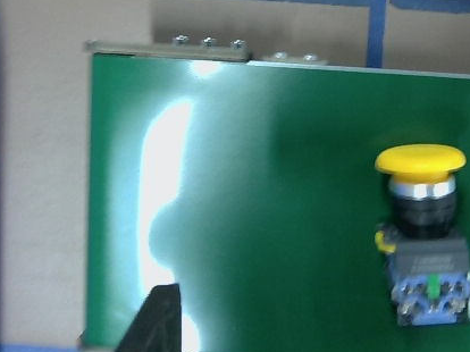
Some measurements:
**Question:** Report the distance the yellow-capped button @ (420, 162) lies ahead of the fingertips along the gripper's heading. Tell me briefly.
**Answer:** It's 4 inches.

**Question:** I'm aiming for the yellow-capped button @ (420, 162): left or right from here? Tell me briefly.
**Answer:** Right for the yellow-capped button @ (420, 162).

